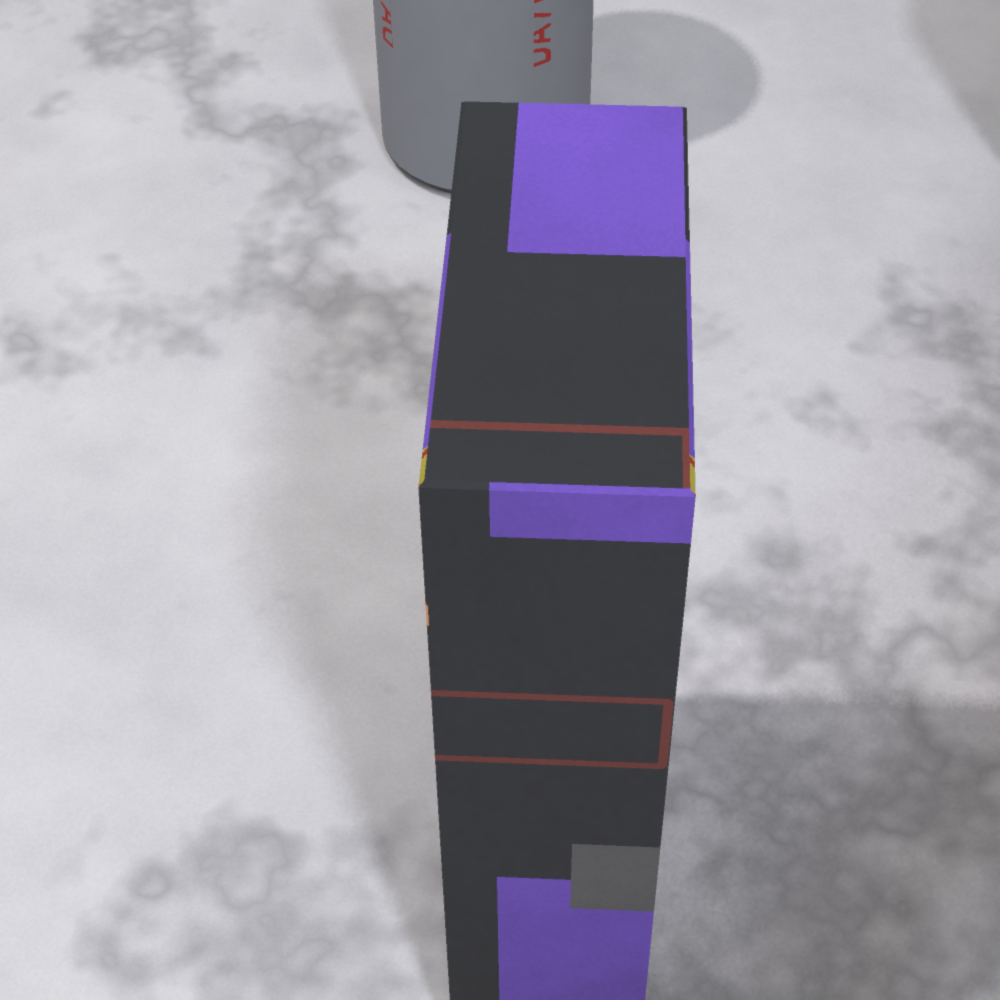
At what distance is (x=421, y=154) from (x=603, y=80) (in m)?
0.084

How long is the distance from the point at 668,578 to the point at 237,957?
0.179 meters

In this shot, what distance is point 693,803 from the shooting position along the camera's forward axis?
17.10 inches

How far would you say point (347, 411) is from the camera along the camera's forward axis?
52.1 centimetres

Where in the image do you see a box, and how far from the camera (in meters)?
(558, 540), 0.271 meters

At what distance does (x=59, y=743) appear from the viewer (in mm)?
447

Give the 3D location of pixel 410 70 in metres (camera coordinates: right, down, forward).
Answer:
(-0.026, -0.126, 0.554)

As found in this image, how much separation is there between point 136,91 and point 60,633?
0.228 metres

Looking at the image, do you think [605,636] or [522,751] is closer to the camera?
[605,636]

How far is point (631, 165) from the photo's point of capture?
1.022 ft

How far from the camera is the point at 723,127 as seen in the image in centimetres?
60.7

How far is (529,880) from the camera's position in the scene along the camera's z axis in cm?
34.1

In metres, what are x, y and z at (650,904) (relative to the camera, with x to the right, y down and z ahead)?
(0.028, 0.074, 0.345)

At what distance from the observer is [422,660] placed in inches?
18.22

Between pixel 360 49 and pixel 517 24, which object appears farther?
pixel 360 49

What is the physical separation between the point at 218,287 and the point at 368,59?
4.79 inches

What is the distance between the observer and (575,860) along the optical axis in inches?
13.20

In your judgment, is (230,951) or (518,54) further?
(518,54)
